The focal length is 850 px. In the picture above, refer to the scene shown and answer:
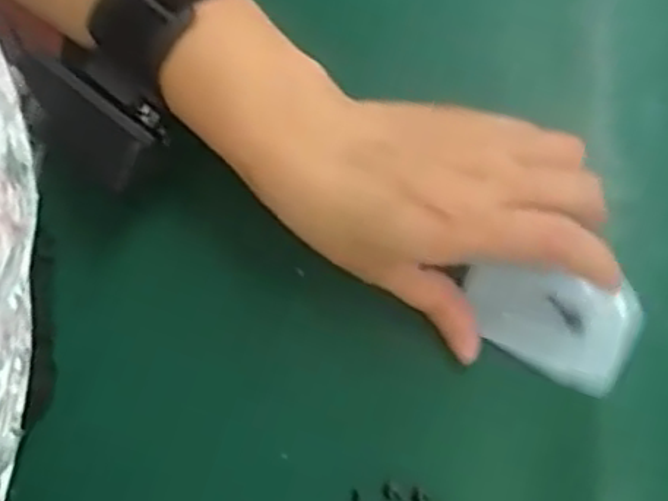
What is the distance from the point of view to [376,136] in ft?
1.043

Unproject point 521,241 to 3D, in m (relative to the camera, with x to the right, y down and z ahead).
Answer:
(0.067, -0.003, 0.304)

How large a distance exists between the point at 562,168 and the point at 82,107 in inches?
7.49

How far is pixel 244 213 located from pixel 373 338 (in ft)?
0.247

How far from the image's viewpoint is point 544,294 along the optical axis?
0.350 metres

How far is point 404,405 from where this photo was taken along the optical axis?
1.161ft

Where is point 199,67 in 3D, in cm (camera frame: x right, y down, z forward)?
(-5.0, -6.8, 31.9)

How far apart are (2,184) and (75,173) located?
0.115 m

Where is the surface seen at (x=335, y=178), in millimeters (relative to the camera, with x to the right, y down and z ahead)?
(1, -26, 310)

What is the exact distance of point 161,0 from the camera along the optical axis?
31.8 cm

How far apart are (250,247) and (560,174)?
131 millimetres

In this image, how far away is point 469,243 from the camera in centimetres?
30.7

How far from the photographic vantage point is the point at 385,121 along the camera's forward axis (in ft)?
1.067

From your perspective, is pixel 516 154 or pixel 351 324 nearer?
pixel 516 154

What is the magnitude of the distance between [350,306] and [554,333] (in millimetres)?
86

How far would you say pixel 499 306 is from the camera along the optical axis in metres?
0.354

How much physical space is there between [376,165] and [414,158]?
15 millimetres

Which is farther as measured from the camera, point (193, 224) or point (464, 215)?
point (193, 224)

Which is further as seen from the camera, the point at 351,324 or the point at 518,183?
the point at 351,324

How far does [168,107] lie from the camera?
33.7 centimetres

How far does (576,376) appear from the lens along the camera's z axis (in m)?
0.346
